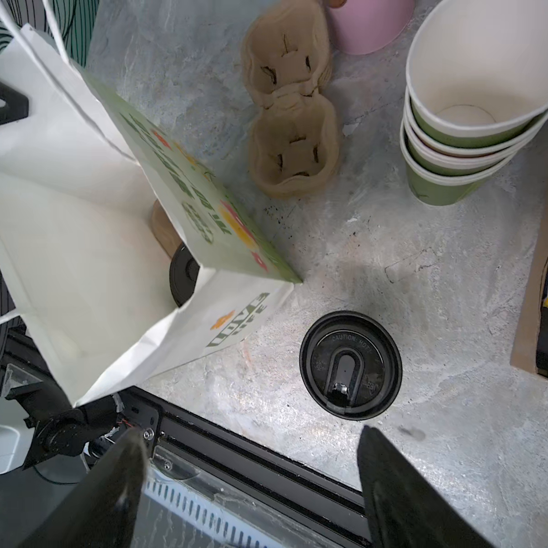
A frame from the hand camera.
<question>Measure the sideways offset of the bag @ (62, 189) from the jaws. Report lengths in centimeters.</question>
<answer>Laterally, the bag lies away from the gripper tips by 18.2cm left.</answer>
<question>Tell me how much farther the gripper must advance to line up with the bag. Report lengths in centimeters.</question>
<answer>The forward offset of the bag from the gripper's fingertips along the approach axis is 24.5cm.</answer>
